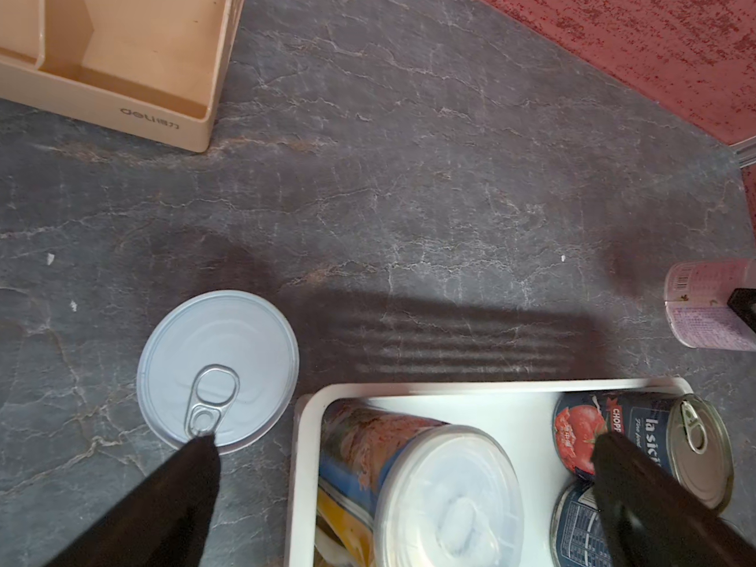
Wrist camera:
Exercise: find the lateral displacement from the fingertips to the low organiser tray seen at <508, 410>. From here, 9.0cm to the right.
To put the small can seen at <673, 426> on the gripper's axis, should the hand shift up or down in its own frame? You'd move down.
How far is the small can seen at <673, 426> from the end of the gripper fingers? Around 27.5cm, I'd say.
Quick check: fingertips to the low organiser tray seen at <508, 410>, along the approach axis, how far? About 17.6cm along the axis.
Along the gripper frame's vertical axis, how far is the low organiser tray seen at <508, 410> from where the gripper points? Move the gripper 19.5cm down.
